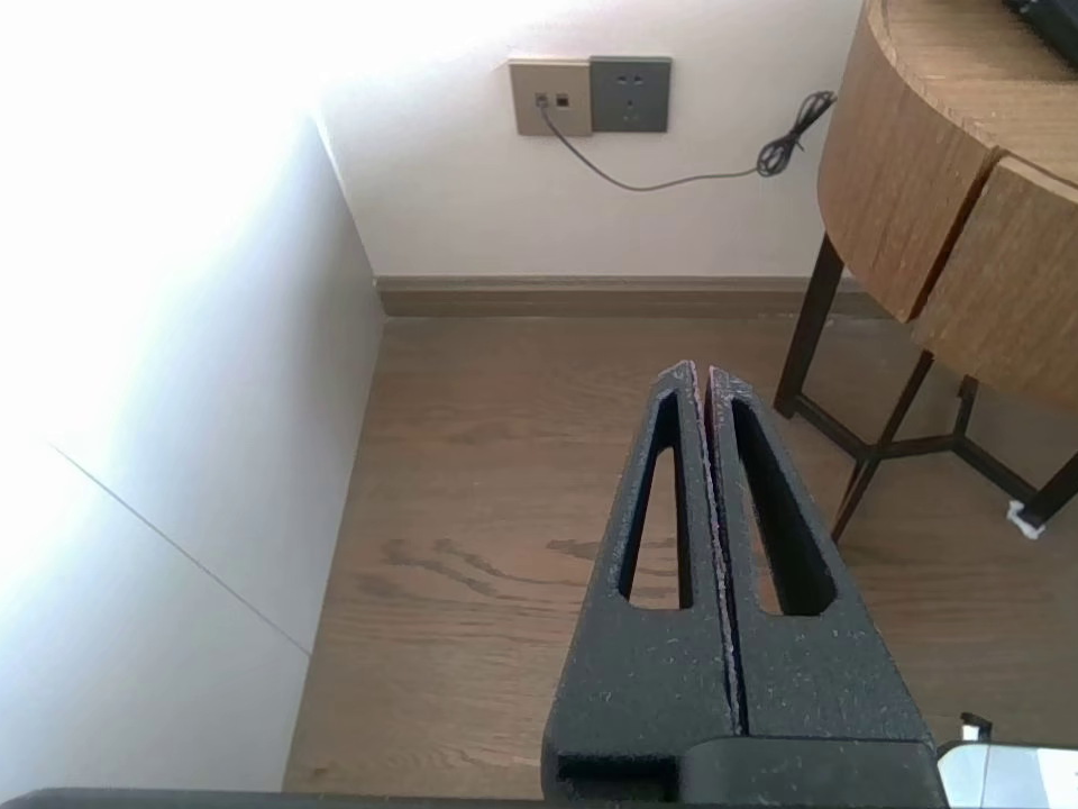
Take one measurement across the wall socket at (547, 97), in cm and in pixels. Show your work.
True size ≈ 8.5 cm
Endpoints: (513, 97), (590, 97)
Size in the image = 590 - 513 = 77 px
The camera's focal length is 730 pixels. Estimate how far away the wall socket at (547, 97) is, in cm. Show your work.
Depth = focal length · true size / size in the image = 730 · 8.5 / 77 = 80.6 cm
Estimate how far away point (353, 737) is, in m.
0.779
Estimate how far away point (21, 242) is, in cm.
42.3
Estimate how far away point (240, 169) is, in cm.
66.6
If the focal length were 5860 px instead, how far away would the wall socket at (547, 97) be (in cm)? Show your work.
Depth = focal length · true size / size in the image = 5860 · 8.5 / 77 = 646.9 cm
